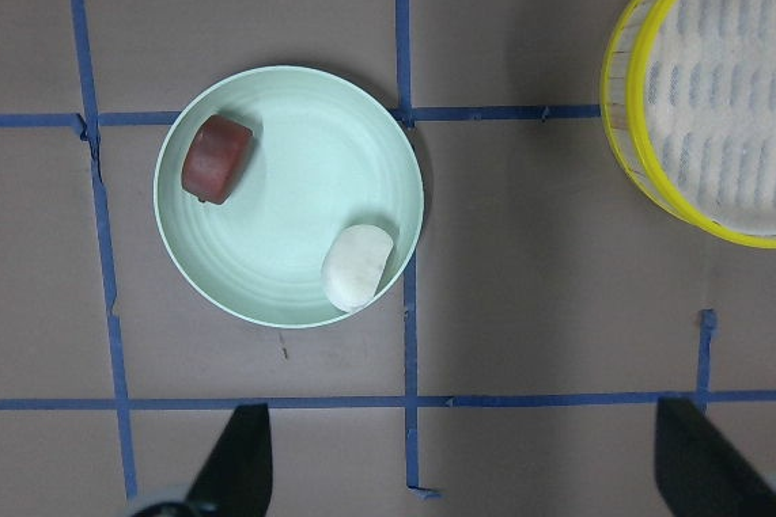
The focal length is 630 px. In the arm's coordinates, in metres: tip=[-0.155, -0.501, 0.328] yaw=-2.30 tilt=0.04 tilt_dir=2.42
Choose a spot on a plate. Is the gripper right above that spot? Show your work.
Plate: at (332, 164)
Where the gripper would land: (428, 200)
Error right in the picture ≈ -0.075 m
Error up in the picture ≈ 0.030 m
Picture right, in the arm's axes = (cos(yaw), sin(yaw)) = (cos(-2.30), sin(-2.30)) = (-0.666, -0.746)
Picture up, in the arm's axes = (-sin(yaw), cos(yaw)) = (0.746, -0.666)
Move = error right × picture right + error up × picture up = -0.075 × (-0.666, -0.746) + 0.030 × (0.746, -0.666) = (0.072, 0.036) m
New position = tip + move = (-0.155, -0.501) + (0.072, 0.036) = (-0.083, -0.465) m
Distance to move = √(0.072² + 0.036²) = 0.080 m
Lined up (within 0.02 m)? 0.080 ≥ 0.02, so no
